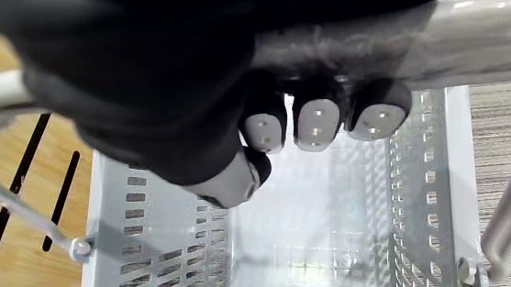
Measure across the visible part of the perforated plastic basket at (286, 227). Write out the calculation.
True span: about 25.7 cm
Edges: (88, 227), (477, 227)
Apparent span = 477 - 88 = 389 px
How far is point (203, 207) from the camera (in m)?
0.327
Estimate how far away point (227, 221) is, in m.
0.378
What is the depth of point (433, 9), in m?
0.061
